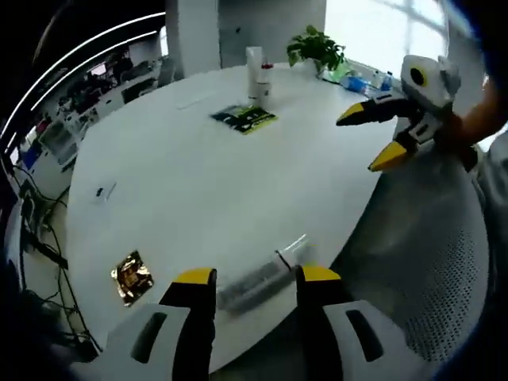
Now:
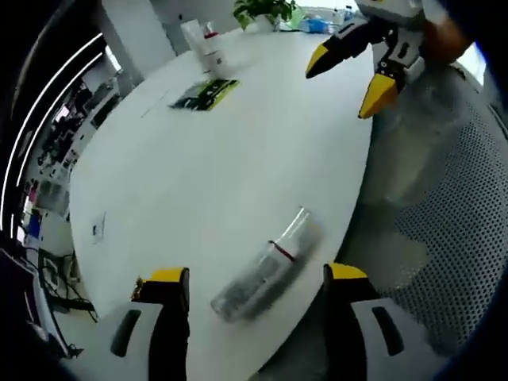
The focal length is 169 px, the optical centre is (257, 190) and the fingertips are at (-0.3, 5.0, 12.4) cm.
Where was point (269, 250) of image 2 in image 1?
[274, 257]
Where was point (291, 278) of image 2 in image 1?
[285, 283]
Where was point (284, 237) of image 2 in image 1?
[287, 250]
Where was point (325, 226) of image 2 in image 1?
[318, 252]
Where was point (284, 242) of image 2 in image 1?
[287, 254]
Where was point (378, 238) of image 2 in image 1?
[357, 281]
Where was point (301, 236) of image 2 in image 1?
[300, 254]
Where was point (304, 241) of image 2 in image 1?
[302, 257]
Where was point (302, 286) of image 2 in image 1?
[292, 291]
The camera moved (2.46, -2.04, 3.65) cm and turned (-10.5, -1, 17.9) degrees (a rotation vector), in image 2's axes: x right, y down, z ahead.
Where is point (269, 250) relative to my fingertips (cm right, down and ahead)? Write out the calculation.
Match in image 1: (274, 257)
Lens distortion: small
Corrected for the turn = (274, 257) rotated by (10.5, 1, -17.9) degrees = (290, 215)
Parallax in y = 215 - 250 = -35 px
Pixels from centre = 215 - 190 = 25 px
Depth = (focal length * move down - pixels from centre * move ahead) / parallax = (169 * (-2.04) - 25 * 3.65) / (-35) = (-344.76 - 91.25) / (-35) = -436.01 / (-35) = 12.5 cm
Right of the camera: about 1.0 cm
Down from the camera: about 4.6 cm
From the fingertips = (right, down, depth) - fingertips = (1.0, 4.6, 12.5) - (-0.3, 5.0, 12.4) = (1.3, -0.4, 0.1) cm
Is that point where the fingertips would close? yes
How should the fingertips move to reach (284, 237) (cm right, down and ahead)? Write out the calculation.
Match in image 1: (287, 250)
Lens distortion: small
Corrected for the turn = (287, 250) rotated by (10.5, 1, -17.9) degrees = (300, 206)
Parallax in y = 206 - 237 = -31 px
Pixels from centre = 206 - 190 = 16 px
Depth = (focal length * move down - pixels from centre * move ahead) / parallax = (169 * (-2.04) - 16 * 3.65) / (-31) = (-344.76 - 58.4) / (-31) = -403.16 / (-31) = 13.0 cm
Right of the camera: about 2.2 cm
Down from the camera: about 3.8 cm
From the fingertips = (right, down, depth) - fingertips = (2.2, 3.8, 13.0) - (-0.3, 5.0, 12.4) = (2.5, -1.2, 0.6) cm
Is that point where the fingertips would close? maybe
